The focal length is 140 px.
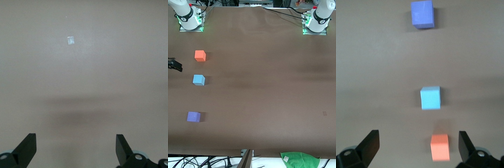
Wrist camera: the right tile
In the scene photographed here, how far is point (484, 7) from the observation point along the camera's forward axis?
1.318 ft

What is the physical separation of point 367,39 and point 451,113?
398 mm

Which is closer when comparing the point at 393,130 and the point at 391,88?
the point at 391,88

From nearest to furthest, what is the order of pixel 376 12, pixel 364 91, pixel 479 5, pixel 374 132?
pixel 374 132
pixel 479 5
pixel 376 12
pixel 364 91

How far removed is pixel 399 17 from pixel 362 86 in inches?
11.22

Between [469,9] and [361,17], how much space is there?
0.360m

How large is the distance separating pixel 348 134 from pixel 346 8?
0.483m

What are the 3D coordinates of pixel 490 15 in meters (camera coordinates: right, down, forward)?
(0.218, -0.213, 0.403)

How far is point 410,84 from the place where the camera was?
494 mm

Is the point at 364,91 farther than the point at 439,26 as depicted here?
Yes

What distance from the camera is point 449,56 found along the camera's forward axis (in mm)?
450

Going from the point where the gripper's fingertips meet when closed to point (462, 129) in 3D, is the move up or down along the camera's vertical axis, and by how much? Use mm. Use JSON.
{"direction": "down", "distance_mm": 111}

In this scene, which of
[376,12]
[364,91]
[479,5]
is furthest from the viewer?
[364,91]

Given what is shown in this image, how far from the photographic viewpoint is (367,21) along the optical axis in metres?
0.473

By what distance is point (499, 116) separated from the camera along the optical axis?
46.1cm

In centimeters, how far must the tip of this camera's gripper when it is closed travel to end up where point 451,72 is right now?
33.0

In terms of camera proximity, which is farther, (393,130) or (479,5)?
(393,130)

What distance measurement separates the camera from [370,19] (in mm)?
471

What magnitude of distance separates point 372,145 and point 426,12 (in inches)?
14.27

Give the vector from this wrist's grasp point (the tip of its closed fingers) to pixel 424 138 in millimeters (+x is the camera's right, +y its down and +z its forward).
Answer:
(17, 155, 366)

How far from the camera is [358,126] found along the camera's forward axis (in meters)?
0.569

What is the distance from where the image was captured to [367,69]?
510mm

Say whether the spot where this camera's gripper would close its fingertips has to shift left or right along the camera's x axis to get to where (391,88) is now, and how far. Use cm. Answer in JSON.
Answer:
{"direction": "left", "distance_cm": 10.5}

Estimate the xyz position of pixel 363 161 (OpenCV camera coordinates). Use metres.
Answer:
(-0.048, 0.066, 0.118)

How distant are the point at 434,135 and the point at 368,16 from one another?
0.488m

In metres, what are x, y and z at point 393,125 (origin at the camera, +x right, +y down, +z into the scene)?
(-0.102, 0.164, 0.540)

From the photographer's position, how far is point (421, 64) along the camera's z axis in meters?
0.472
